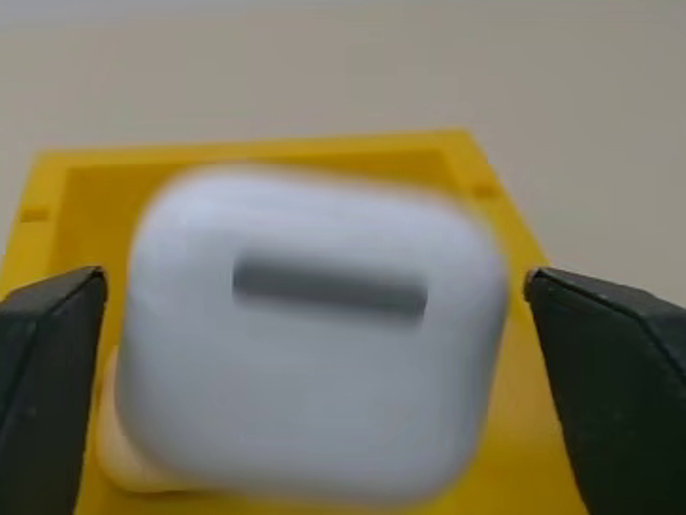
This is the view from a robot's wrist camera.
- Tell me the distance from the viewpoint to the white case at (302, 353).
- 9.2 cm
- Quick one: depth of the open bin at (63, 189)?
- 19.7 cm
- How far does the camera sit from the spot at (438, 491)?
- 9.8 cm
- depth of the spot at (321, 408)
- 9.3 cm
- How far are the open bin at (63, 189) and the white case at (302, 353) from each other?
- 13.1 cm
